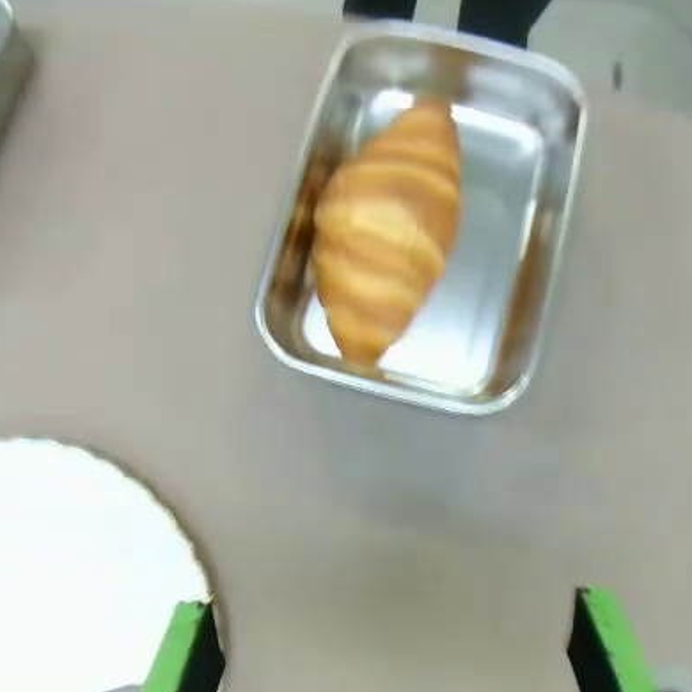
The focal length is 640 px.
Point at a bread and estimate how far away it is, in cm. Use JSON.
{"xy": [385, 217], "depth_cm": 27.8}
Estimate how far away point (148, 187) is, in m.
0.335
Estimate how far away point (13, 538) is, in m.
0.325
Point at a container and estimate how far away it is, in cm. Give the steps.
Pixel: (463, 359)
Endpoints: (291, 182), (560, 250)
Apparent span = √((560 − 291)² + (250 − 182)²) = 277 px
Real span ≈ 12.8 cm
Depth = focal length × real span ÷ apparent span = 640 × 12.8 ÷ 277 = 29.6 cm
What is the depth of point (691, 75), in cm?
122.0
